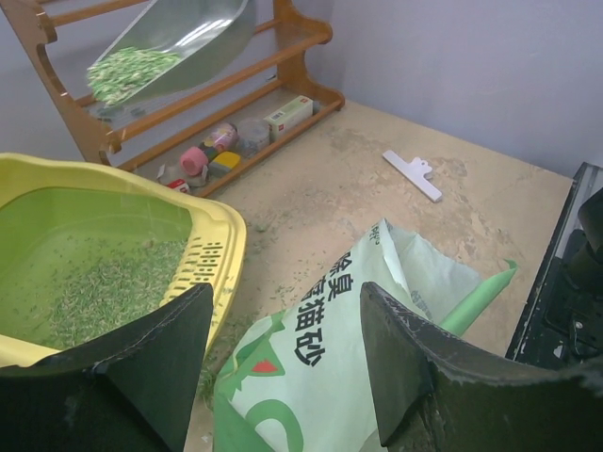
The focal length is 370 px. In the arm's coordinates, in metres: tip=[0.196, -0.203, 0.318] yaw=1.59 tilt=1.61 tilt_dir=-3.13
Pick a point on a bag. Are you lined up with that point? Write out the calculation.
Bag: at (292, 393)
Where the gripper would land, going straight down: (297, 414)
Error right in the image: about -0.004 m
Error up in the image: about 0.015 m
Image right, in the arm's axes = (cos(yaw), sin(yaw)) = (cos(1.59), sin(1.59)) = (-0.019, 1.000)
Image up, in the arm's axes = (-sin(yaw), cos(yaw)) = (-1.000, -0.019)
Move = error right * image right + error up * image up = -0.004 * (-0.019, 1.000) + 0.015 * (-1.000, -0.019) = (-0.015, -0.004) m
New position = tip + move = (0.196, -0.203) + (-0.015, -0.004) = (0.181, -0.207) m
Distance to move = sqrt((-0.015)^2 + (-0.004)^2) = 0.016 m
Lined up (within 0.02 m)? 0.016 < 0.02, so yes
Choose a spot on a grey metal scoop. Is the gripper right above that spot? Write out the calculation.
Grey metal scoop: at (202, 47)
Where the gripper would land, going straight down: (297, 414)
Error right in the image: about -0.062 m
Error up in the image: about 0.185 m
Image right, in the arm's axes = (cos(yaw), sin(yaw)) = (cos(1.59), sin(1.59)) = (-0.019, 1.000)
Image up, in the arm's axes = (-sin(yaw), cos(yaw)) = (-1.000, -0.019)
Move = error right * image right + error up * image up = -0.062 * (-0.019, 1.000) + 0.185 * (-1.000, -0.019) = (-0.184, -0.066) m
New position = tip + move = (0.196, -0.203) + (-0.184, -0.066) = (0.012, -0.269) m
Distance to move = sqrt((-0.184)^2 + (-0.066)^2) = 0.195 m
Lined up (within 0.02 m)? 0.195 >= 0.02, so no
